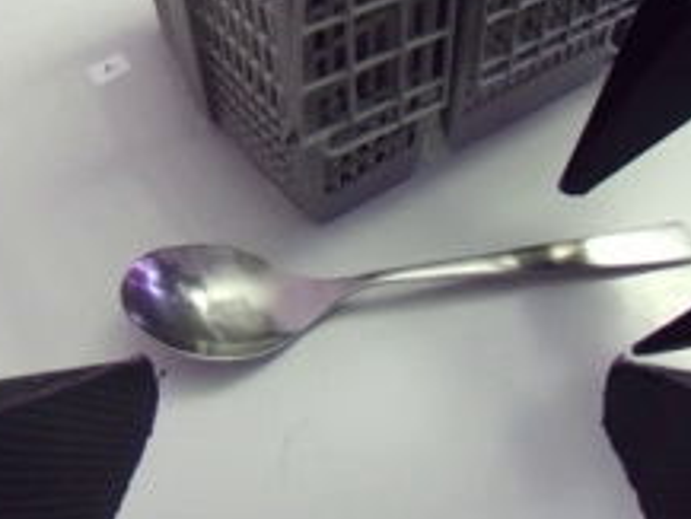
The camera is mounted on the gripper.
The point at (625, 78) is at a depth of 0.194 m.
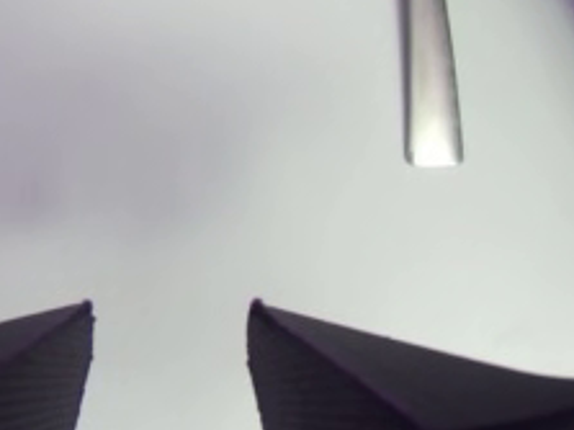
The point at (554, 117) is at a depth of 0.176 m.
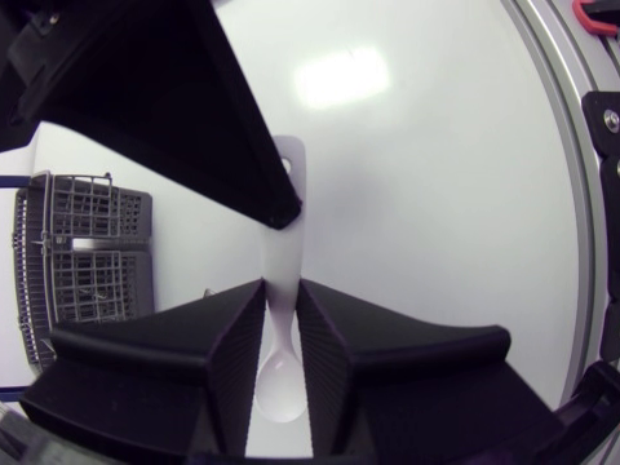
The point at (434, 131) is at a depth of 0.175 m.
